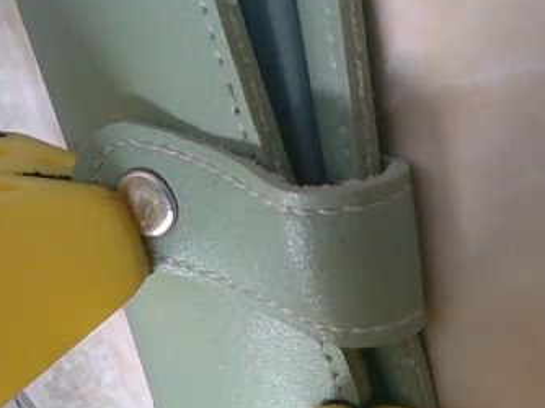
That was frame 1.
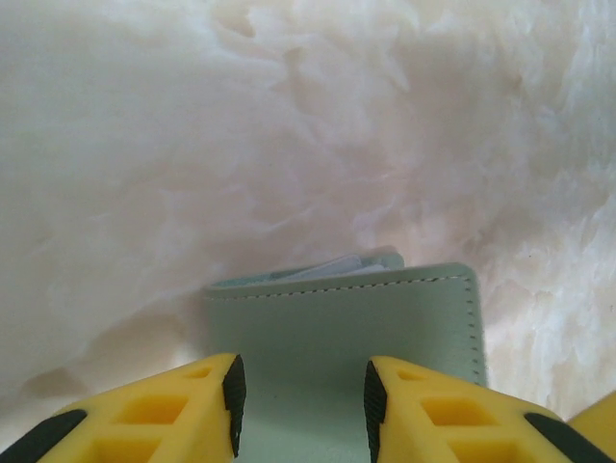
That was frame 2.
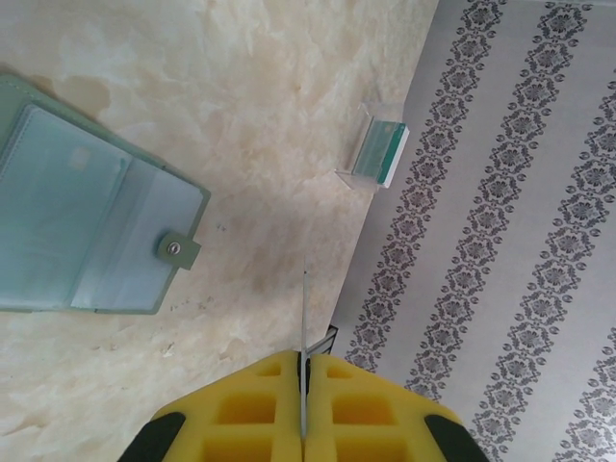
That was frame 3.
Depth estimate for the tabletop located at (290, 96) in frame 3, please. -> Close to 358 millimetres.
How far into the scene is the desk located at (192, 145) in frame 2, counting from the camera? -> Somewhere near 113 millimetres.
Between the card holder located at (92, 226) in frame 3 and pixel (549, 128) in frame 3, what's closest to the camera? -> The closer one is the card holder located at (92, 226) in frame 3.
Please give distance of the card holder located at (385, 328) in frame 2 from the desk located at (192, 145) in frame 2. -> ~76 millimetres
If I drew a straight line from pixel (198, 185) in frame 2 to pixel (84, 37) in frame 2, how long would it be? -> Approximately 48 millimetres.
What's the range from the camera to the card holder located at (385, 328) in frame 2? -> Close to 93 millimetres.
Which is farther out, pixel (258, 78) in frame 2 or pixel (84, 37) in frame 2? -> Pixel (258, 78) in frame 2 sits farther back.
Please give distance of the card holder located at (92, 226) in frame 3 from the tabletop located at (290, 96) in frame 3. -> It comes to 222 millimetres.
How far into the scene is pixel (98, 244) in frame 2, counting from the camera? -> Depth: 101 millimetres.
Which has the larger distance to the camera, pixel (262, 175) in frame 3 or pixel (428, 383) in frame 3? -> That would be pixel (428, 383) in frame 3.
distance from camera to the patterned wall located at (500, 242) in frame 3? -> About 687 millimetres from the camera.
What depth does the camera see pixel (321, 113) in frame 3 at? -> Somewhere near 426 millimetres.
